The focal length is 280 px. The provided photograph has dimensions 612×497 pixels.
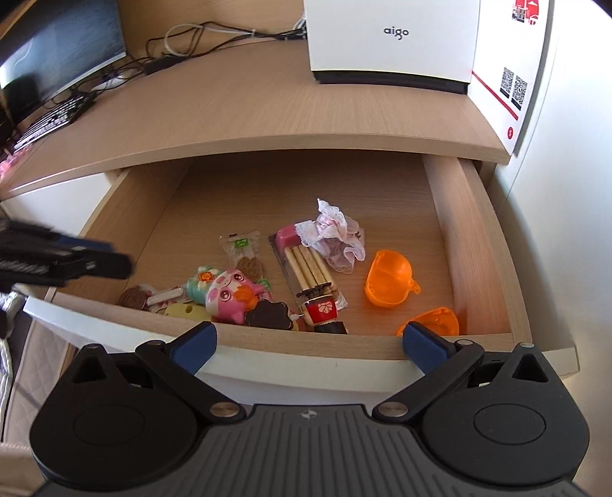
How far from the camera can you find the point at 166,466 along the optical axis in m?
0.036

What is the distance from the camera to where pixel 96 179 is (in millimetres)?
300

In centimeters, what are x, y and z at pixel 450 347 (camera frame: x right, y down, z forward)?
(5.0, 3.1, 9.0)

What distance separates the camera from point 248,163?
1.367 ft

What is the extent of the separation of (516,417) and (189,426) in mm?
72

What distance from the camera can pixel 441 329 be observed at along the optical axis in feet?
0.724

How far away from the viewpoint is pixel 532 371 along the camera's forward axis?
2.58 inches

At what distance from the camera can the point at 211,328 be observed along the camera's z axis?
11.8cm

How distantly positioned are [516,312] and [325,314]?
156 mm

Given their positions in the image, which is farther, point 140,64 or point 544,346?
point 140,64

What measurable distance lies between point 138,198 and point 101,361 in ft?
1.051

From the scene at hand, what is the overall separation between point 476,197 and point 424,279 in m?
0.100

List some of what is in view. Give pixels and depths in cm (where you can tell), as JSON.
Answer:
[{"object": "pink toy", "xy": [228, 294], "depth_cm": 24.1}, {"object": "keyboard", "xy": [54, 115]}, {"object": "snack packet", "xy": [245, 252], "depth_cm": 31.1}, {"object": "monitor", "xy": [61, 50]}, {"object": "white box", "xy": [390, 38], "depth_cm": 25.0}, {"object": "open wooden drawer", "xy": [444, 229], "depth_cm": 29.6}]

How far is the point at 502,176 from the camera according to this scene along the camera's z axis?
23.2 centimetres

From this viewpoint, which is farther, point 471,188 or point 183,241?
point 183,241

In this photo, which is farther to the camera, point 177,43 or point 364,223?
point 177,43

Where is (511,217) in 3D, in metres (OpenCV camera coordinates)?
(0.196, -0.041, 0.223)

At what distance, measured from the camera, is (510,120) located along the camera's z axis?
0.627 ft
